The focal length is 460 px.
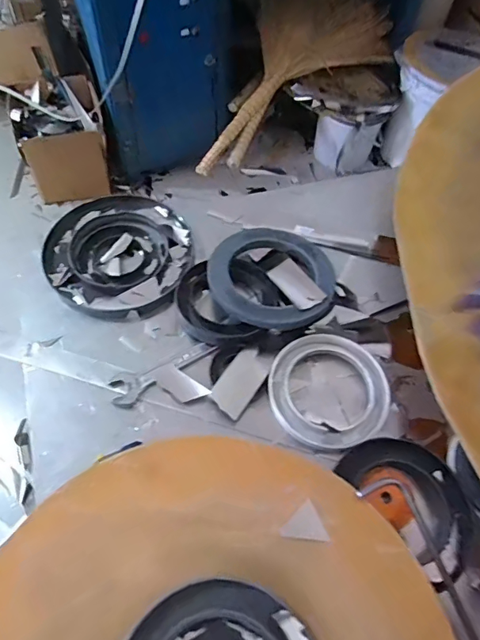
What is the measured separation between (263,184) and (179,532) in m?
1.502

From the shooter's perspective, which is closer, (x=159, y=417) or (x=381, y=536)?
(x=381, y=536)

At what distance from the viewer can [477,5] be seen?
1.591 m

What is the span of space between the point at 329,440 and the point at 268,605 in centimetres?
17.1

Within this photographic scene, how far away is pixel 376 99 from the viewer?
5.373 feet

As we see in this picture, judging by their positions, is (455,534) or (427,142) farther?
(427,142)

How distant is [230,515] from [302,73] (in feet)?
5.319

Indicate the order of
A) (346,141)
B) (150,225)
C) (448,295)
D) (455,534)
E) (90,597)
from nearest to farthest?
(90,597) < (455,534) < (448,295) < (150,225) < (346,141)

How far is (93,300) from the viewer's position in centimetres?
57.8

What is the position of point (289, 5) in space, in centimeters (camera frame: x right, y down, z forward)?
(16.6, -105.4, 155.0)

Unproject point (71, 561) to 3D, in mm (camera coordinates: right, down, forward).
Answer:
(-138, 197, 378)

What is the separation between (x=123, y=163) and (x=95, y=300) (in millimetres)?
1187

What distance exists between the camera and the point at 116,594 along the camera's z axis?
37.3cm

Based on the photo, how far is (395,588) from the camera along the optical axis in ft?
1.225

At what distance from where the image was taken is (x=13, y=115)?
57.81 inches

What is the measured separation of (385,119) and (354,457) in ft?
5.003

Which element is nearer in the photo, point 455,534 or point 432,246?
point 455,534

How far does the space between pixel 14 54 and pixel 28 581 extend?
5.174 feet

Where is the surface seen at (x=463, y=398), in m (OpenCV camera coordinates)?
(0.234, 0.082, 0.483)

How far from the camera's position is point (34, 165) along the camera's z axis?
149.1 cm

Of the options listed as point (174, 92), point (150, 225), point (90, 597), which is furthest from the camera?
point (174, 92)

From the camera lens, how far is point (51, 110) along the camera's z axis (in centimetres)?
150.0

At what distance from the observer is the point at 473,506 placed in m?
0.466
